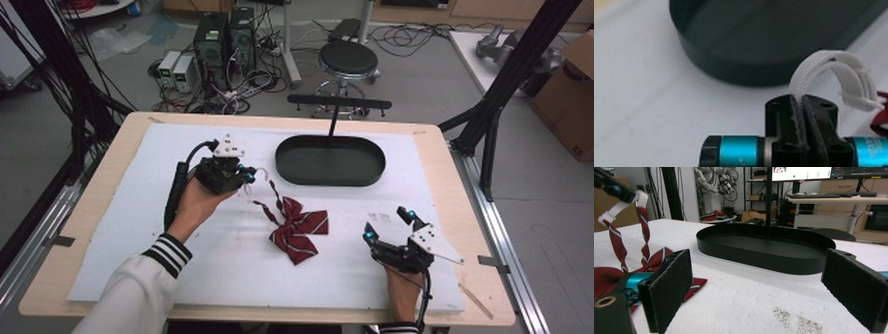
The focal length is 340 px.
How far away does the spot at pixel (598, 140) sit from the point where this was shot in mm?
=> 255
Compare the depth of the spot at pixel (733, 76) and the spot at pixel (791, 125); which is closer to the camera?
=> spot at pixel (791, 125)
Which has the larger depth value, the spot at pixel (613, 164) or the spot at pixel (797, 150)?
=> spot at pixel (613, 164)
